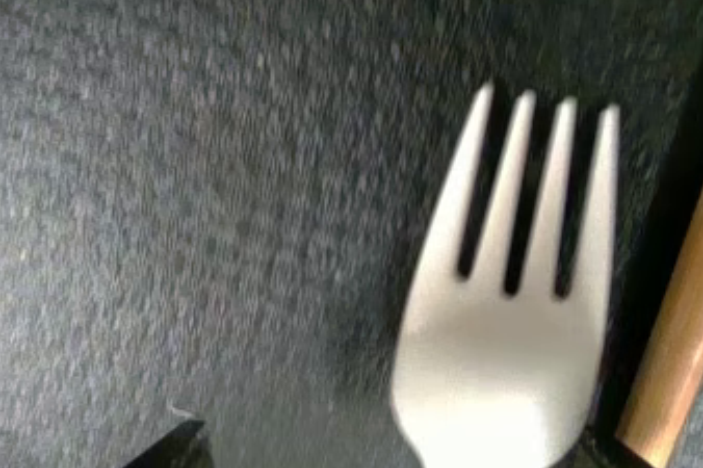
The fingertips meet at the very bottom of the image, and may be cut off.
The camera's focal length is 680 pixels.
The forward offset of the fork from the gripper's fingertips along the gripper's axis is 1.0 cm.
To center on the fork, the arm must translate right.
